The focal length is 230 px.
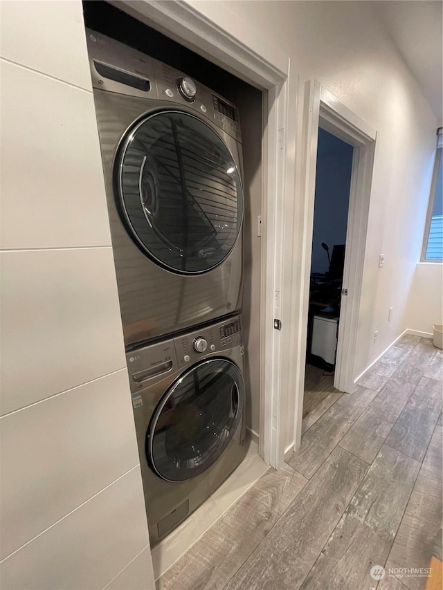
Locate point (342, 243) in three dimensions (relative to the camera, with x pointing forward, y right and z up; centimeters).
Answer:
(273, 142, 61)

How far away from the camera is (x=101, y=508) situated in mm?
635

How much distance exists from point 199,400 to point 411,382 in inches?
86.0

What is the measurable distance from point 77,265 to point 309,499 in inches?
58.8

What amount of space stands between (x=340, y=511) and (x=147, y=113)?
184 centimetres

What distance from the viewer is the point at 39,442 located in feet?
1.66

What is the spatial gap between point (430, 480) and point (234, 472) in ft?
3.50

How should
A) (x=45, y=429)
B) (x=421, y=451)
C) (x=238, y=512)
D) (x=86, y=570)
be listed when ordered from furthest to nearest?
(x=421, y=451) → (x=238, y=512) → (x=86, y=570) → (x=45, y=429)

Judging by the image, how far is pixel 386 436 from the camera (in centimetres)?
156

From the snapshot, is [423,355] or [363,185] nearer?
[363,185]

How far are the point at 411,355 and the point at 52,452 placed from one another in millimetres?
3283

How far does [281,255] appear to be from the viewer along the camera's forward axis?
107 centimetres

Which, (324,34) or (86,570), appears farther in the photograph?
(324,34)

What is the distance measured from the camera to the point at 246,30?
2.50 feet

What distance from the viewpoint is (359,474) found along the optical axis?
1.31 metres

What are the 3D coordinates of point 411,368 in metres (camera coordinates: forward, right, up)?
(2.35, 1.92, -0.74)

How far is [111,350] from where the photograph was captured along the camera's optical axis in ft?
1.93

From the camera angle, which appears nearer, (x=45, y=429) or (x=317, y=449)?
(x=45, y=429)

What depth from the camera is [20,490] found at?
50 cm

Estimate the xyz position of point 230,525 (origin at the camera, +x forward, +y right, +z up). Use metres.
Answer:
(1.08, 0.04, -1.07)

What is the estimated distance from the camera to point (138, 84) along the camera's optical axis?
27.1 inches

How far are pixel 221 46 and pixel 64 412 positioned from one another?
1.14 metres

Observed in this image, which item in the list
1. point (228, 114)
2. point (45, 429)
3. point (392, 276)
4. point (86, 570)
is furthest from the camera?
point (392, 276)
